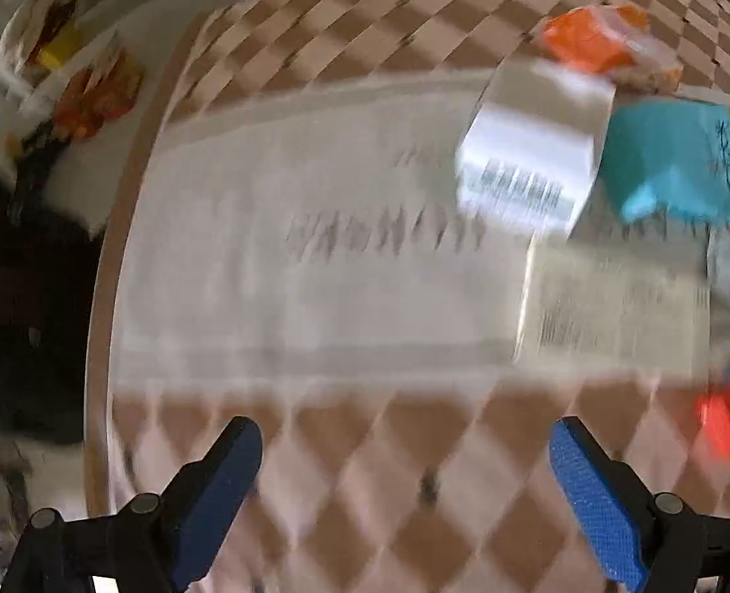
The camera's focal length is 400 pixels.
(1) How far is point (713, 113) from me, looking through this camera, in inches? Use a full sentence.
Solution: Along the camera's viewing axis, point (713, 113) is 7.8 inches out.
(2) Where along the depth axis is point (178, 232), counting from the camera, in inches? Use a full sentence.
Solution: The z-distance from the camera to point (178, 232) is 12.0 inches.
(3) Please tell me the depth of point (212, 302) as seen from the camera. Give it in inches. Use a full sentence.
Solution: Point (212, 302) has a depth from the camera of 10.9 inches.
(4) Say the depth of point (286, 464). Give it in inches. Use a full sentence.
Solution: Looking through the camera, point (286, 464) is about 9.2 inches away.
